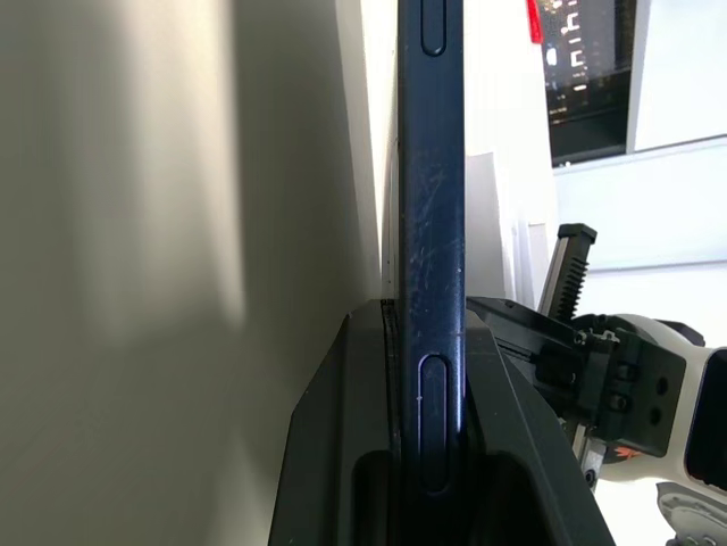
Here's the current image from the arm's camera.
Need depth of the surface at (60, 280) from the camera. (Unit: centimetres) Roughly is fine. 6 centimetres, roughly.
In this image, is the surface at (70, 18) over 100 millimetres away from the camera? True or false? False.
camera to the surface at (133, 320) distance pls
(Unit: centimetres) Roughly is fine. Roughly 7 centimetres.
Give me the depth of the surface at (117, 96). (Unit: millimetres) 73 millimetres or so.
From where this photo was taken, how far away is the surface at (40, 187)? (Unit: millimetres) Maybe 63 millimetres.
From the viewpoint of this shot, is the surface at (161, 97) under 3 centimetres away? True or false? False.
